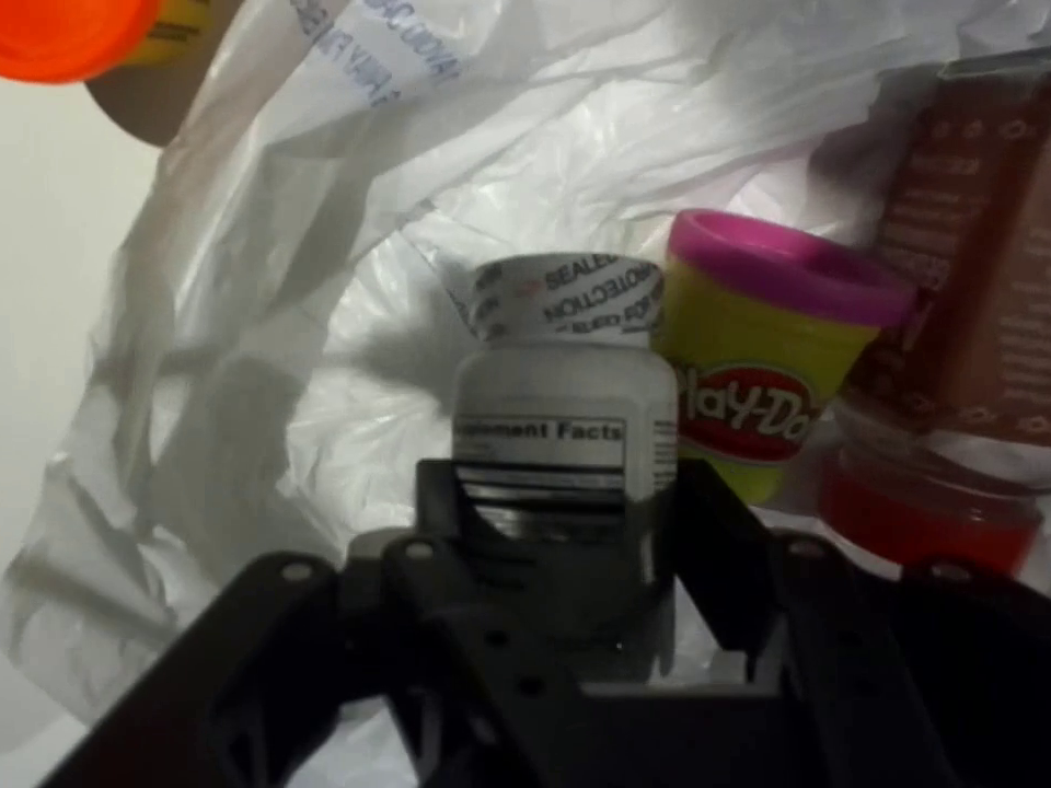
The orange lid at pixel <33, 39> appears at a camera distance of 5.8 inches.
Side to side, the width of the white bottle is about 1.7 inches.
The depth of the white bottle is 6.0 inches.
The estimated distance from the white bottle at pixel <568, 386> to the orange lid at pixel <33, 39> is 4.6 inches.
